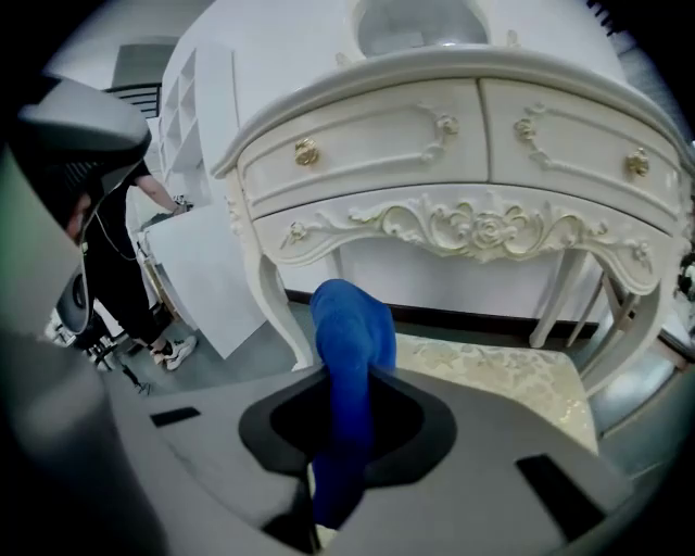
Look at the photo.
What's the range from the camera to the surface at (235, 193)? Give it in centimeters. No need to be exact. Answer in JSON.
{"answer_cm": 28}
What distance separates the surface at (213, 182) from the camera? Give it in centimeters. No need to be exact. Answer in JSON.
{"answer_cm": 60}
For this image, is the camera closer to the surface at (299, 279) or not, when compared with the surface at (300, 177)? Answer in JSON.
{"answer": false}
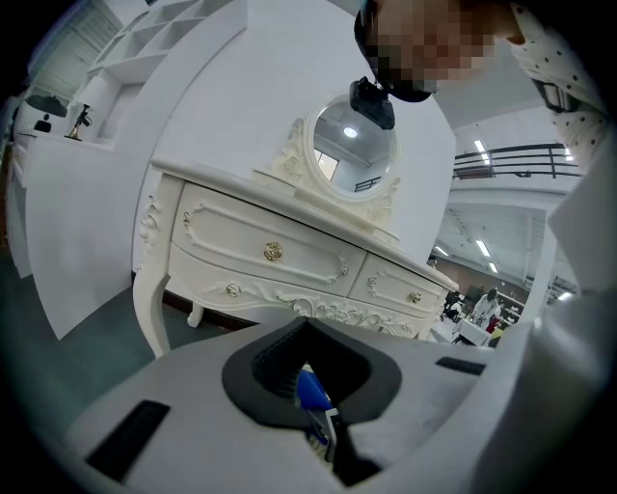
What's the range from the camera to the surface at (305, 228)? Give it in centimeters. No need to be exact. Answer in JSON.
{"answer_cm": 26}
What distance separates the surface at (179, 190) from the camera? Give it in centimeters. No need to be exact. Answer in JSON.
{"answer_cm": 21}
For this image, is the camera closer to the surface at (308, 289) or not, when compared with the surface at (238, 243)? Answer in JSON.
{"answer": false}
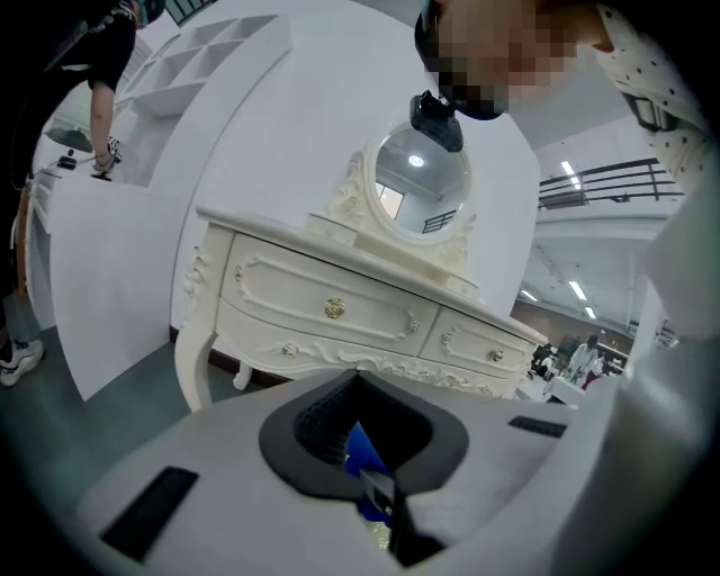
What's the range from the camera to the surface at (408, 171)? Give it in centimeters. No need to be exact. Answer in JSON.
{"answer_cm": 65}
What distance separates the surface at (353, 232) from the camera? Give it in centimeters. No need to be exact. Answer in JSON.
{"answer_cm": 53}
